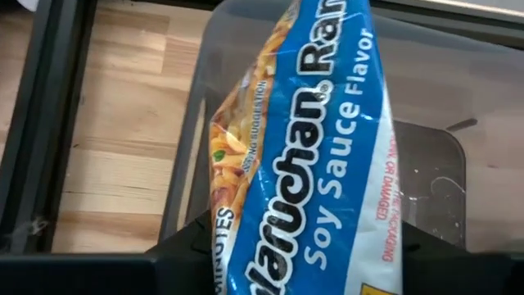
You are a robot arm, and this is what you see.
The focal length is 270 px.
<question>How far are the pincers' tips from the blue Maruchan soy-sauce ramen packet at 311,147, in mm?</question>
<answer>54</answer>
